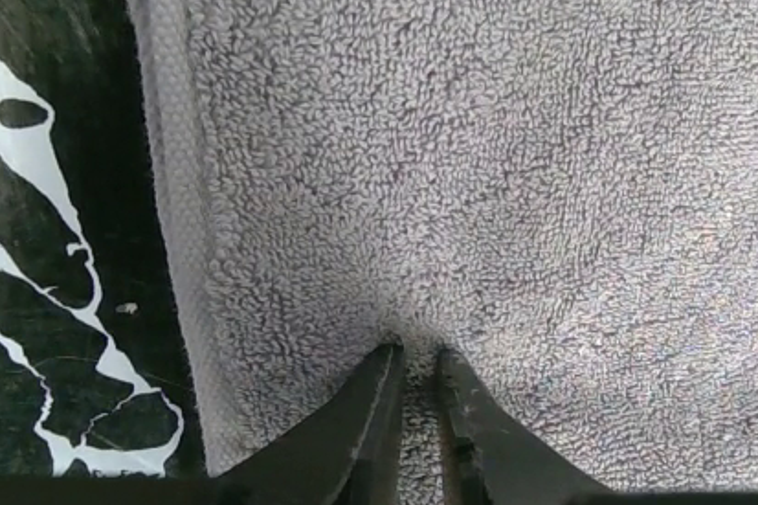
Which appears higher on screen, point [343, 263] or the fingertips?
point [343, 263]
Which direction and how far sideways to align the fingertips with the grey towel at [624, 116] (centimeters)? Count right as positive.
4.4
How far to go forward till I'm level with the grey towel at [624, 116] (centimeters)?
4.1
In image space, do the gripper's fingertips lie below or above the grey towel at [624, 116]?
below
